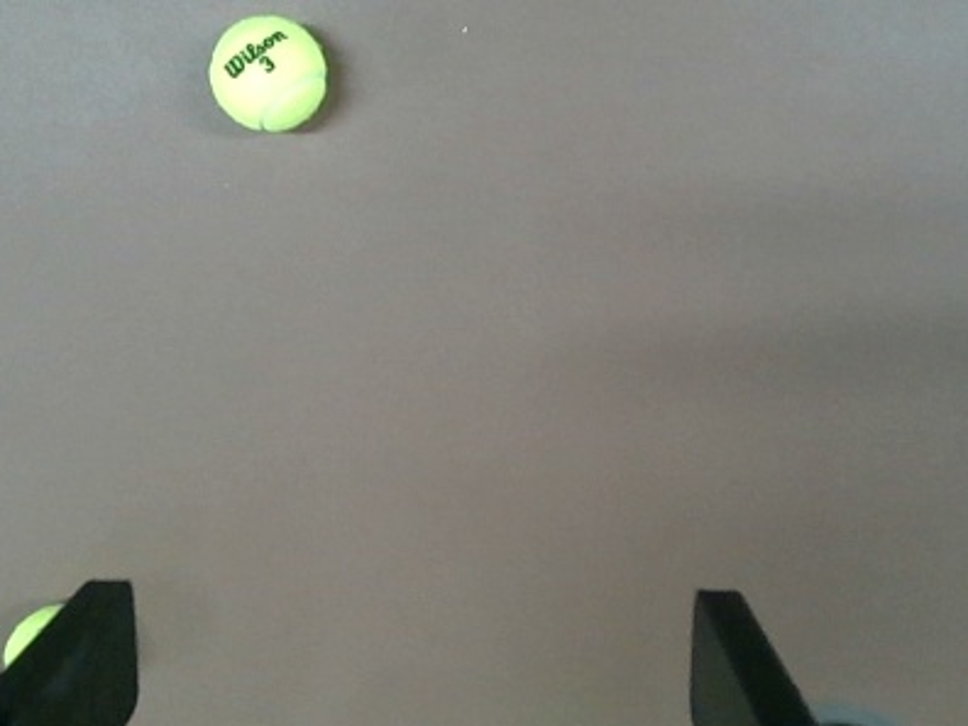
What's the planar correction from the current tool axis to the ball at (267, 64)?
0.110 m left and 0.155 m up in the gripper frame.
Determine the axial distance between the fingertips and the ball at (267, 64).
Around 0.399 m forward.
